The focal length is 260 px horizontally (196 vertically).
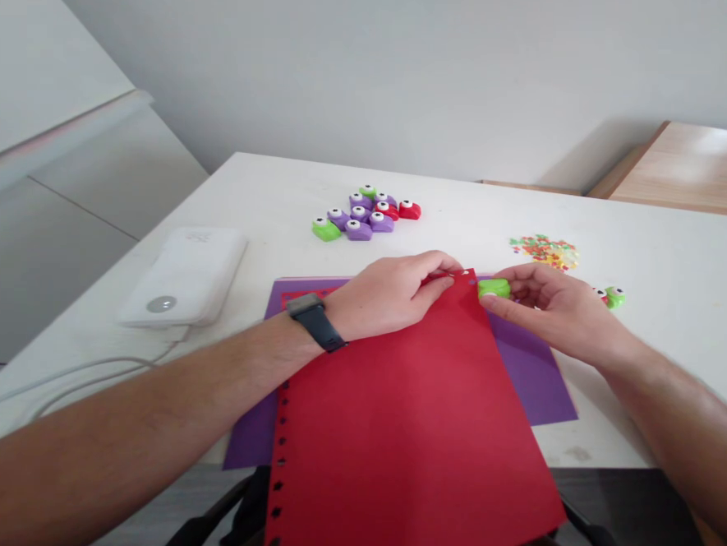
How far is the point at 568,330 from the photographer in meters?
0.16

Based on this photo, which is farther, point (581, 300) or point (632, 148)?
point (632, 148)

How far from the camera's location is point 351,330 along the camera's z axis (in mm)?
209

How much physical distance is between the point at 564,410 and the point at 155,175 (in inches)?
35.38

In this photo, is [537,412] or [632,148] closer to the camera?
[537,412]

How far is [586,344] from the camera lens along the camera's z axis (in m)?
0.16

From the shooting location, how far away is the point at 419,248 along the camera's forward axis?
0.34 m

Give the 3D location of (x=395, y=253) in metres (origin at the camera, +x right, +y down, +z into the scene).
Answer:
(0.043, -0.035, 0.344)

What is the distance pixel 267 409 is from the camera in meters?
0.24

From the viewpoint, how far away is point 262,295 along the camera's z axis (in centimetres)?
32.2

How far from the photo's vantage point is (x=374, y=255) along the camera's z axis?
34.5 centimetres

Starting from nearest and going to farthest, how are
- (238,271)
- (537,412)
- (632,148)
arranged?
(537,412) → (238,271) → (632,148)

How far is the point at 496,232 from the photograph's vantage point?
0.35 meters

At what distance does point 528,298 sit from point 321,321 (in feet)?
0.69

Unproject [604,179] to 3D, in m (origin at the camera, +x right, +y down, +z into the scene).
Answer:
(0.809, -0.432, 0.691)

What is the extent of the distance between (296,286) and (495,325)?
0.786 ft

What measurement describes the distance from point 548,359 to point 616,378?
0.08 m

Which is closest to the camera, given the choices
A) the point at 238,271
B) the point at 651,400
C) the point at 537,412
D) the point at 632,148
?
the point at 651,400

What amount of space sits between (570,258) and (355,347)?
1.086 feet

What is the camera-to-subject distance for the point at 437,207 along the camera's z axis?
39.4 centimetres

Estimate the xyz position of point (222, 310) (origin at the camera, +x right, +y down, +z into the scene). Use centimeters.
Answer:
(-13.8, 5.2, 31.6)

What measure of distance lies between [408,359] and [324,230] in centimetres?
23.0
